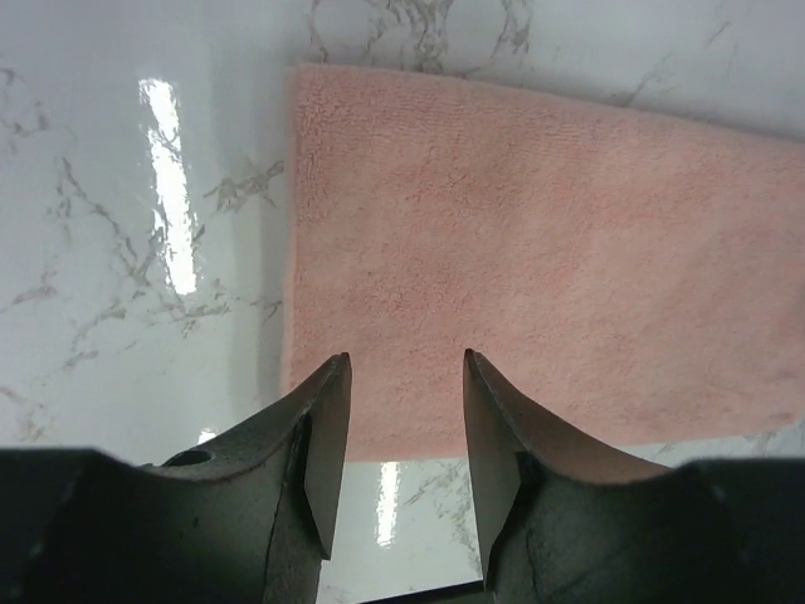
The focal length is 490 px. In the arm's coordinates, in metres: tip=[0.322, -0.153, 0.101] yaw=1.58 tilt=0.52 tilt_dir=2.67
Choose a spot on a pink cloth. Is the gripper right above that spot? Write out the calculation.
Pink cloth: at (610, 251)
Where the gripper would land: (358, 269)
Error right in the image ≈ 0.126 m
Error up in the image ≈ 0.001 m
Image right, in the arm's axes = (cos(yaw), sin(yaw)) = (cos(1.58), sin(1.58)) = (-0.009, 1.000)
Image up, in the arm's axes = (-sin(yaw), cos(yaw)) = (-1.000, -0.009)
Move = error right × image right + error up × image up = 0.126 × (-0.009, 1.000) + 0.001 × (-1.000, -0.009) = (-0.002, 0.126) m
New position = tip + move = (0.322, -0.153) + (-0.002, 0.126) = (0.320, -0.027) m
Distance to move = √((-0.002)² + 0.126²) = 0.126 m
Lined up (within 0.02 m)? 0.126 ≥ 0.02, so no
